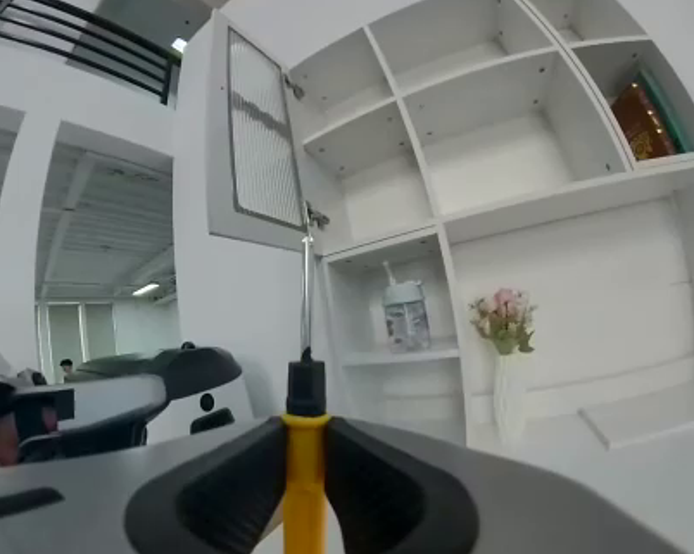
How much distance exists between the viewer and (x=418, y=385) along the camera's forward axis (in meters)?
0.743

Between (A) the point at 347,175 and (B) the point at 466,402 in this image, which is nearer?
(B) the point at 466,402

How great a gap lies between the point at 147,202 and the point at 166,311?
3.711m

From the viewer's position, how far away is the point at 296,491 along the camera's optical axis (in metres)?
0.092

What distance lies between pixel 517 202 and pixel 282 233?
466 millimetres

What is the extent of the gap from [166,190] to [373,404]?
2.768m

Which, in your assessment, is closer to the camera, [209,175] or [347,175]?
[209,175]

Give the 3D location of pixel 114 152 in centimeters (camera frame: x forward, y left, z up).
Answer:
(128.3, 155.7, 89.4)

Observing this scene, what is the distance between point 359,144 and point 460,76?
322 millimetres

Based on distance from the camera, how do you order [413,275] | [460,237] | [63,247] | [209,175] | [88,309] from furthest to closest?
[88,309] → [63,247] → [413,275] → [460,237] → [209,175]

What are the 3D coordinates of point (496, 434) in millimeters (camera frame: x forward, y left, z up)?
(556, -381, -378)

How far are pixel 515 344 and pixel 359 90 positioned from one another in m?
0.964

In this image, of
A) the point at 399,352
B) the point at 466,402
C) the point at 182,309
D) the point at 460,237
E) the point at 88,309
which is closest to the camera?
the point at 466,402

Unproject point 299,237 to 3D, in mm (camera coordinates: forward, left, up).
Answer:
(564, 103, 88)

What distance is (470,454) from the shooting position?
0.230ft

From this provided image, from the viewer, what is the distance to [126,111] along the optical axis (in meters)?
1.234

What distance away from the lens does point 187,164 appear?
1.443 m

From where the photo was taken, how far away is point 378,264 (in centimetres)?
74.7

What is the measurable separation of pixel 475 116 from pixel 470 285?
47.7 centimetres

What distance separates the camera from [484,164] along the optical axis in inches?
27.88

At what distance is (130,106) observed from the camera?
4.122 ft

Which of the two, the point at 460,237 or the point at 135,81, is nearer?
the point at 460,237

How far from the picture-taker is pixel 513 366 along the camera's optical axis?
0.544 metres
